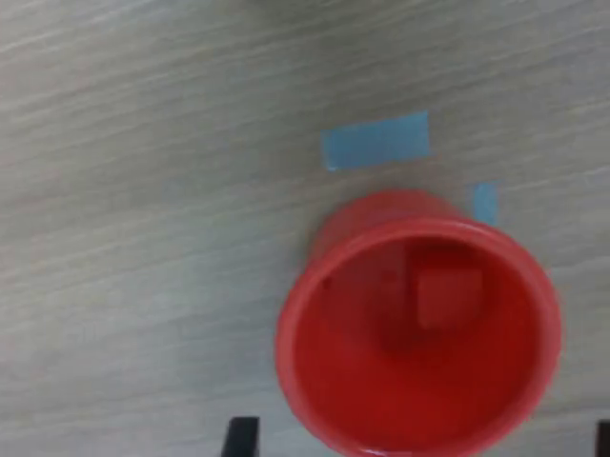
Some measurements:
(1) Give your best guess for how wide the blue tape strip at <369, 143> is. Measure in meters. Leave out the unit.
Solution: 0.018
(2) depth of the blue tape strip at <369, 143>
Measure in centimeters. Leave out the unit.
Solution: 24.7
